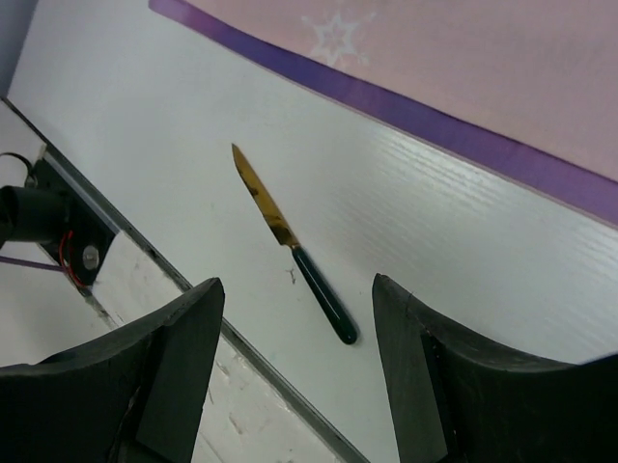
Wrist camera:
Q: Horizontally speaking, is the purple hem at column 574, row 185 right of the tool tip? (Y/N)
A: Y.
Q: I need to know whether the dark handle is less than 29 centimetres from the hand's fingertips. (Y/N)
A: Y.
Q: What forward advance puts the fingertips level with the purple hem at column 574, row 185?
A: About 7.3 centimetres.
